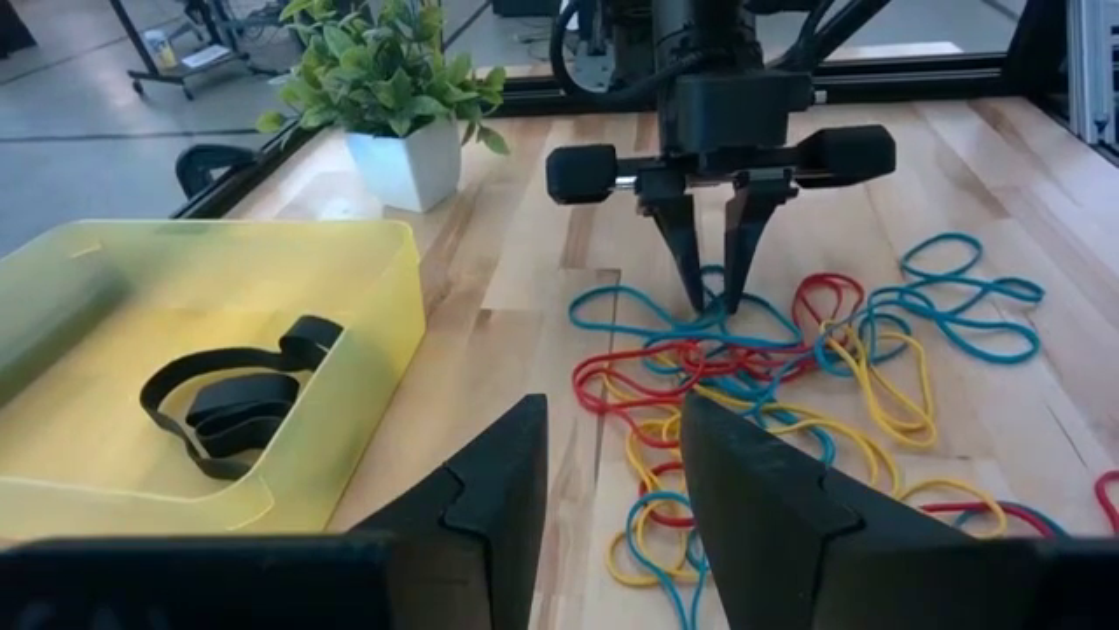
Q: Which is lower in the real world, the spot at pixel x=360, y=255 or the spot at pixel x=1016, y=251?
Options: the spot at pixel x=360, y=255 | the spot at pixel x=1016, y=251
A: the spot at pixel x=1016, y=251
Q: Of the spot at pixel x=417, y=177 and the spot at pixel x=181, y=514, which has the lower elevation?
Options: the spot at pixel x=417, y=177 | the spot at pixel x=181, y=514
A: the spot at pixel x=417, y=177
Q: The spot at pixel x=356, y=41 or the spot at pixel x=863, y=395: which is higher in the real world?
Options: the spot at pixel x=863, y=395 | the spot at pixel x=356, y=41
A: the spot at pixel x=356, y=41
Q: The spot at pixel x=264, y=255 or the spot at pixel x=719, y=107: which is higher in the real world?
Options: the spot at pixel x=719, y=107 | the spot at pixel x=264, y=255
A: the spot at pixel x=719, y=107
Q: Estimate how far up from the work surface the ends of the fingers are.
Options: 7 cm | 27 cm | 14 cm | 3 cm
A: 14 cm
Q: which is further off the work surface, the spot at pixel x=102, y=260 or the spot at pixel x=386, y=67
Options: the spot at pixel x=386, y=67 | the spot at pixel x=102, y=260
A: the spot at pixel x=386, y=67
